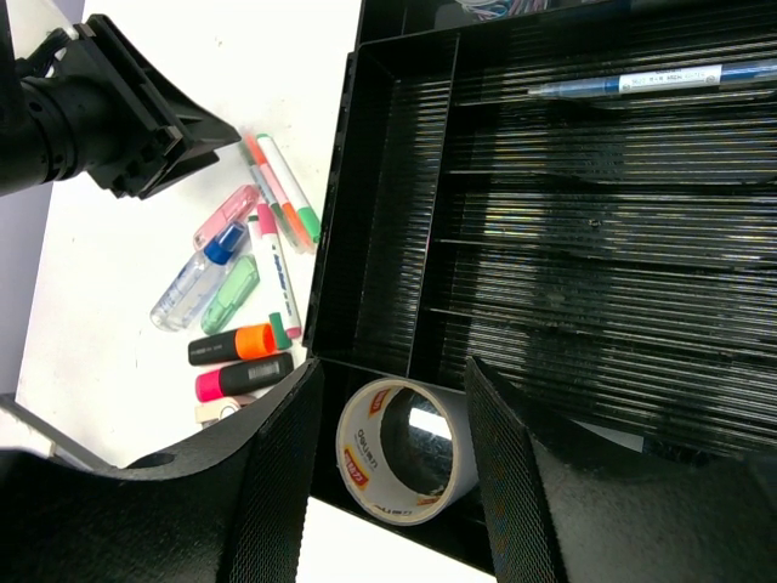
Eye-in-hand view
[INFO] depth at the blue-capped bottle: 43 centimetres
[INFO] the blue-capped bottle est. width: 3 centimetres
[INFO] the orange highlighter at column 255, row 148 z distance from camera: 43 centimetres
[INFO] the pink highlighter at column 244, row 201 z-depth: 43 centimetres
